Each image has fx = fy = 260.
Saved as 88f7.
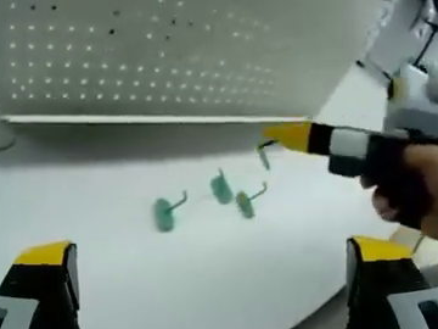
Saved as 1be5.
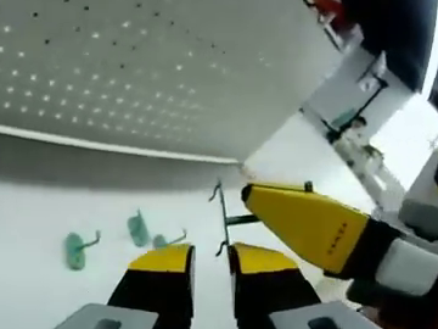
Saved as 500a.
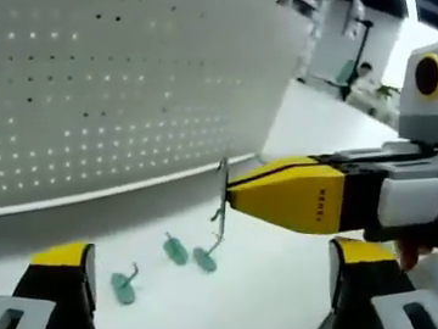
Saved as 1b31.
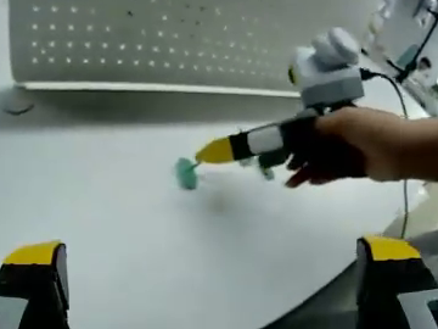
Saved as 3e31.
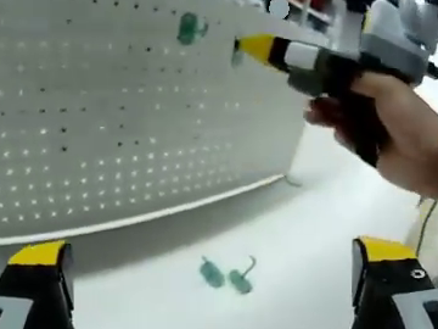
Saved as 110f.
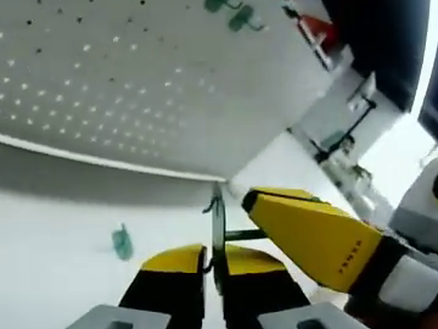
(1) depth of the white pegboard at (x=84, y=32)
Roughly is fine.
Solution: Roughly 9 inches.
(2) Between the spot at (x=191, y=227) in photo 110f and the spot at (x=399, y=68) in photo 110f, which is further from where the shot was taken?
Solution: That's the spot at (x=399, y=68) in photo 110f.
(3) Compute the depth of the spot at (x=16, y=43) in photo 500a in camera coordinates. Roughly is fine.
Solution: Close to 8 inches.
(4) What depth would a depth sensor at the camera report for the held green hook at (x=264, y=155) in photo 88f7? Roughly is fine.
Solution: That's 19 inches.
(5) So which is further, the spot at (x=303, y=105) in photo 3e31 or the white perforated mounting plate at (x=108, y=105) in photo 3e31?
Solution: It would be the spot at (x=303, y=105) in photo 3e31.
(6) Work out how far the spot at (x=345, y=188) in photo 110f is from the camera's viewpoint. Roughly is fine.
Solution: It's 134 inches away.
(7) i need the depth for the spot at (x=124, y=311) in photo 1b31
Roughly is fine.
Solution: Approximately 8 inches.
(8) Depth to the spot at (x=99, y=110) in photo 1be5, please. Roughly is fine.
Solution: Depth: 13 inches.
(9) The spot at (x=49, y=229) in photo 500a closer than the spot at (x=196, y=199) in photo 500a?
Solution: Yes.
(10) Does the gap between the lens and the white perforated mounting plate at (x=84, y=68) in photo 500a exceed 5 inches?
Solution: Yes.
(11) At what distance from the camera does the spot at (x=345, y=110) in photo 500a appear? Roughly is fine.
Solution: About 62 inches.
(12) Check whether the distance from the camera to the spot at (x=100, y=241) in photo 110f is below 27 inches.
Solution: Yes.
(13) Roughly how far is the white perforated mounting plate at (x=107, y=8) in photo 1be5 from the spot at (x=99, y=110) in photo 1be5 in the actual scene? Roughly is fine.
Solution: 6 inches
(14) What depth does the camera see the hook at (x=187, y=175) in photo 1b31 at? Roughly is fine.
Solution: Looks like 13 inches.
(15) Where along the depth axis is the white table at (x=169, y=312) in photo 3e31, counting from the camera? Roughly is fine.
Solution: Maybe 12 inches.
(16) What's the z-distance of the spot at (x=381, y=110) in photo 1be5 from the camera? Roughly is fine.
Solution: The camera is 174 inches from the spot at (x=381, y=110) in photo 1be5.
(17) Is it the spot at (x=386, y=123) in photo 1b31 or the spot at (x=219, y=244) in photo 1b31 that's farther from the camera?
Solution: The spot at (x=219, y=244) in photo 1b31.
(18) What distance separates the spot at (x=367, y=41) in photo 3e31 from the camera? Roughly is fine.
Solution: About 7 inches from the camera.
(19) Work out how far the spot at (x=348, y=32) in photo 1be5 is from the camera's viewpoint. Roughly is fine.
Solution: Close to 155 inches.
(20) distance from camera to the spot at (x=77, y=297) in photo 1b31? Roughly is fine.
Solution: Depth: 7 inches.
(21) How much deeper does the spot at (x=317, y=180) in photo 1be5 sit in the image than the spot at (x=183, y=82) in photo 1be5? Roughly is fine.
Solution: About 28 inches.
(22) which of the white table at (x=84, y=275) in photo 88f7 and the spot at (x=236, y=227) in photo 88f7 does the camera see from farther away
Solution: The spot at (x=236, y=227) in photo 88f7 is further away.
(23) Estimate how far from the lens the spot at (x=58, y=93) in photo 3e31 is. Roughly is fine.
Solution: 10 inches or so.
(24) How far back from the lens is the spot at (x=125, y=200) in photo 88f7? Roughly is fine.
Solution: I'd estimate 12 inches.
